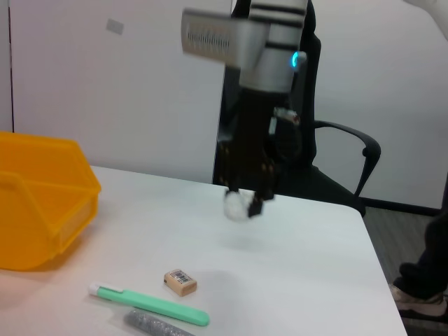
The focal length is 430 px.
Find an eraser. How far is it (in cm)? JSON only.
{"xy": [176, 279], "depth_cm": 46.3}
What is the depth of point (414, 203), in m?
2.700
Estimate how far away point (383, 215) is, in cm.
274.5
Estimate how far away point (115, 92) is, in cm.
80.3
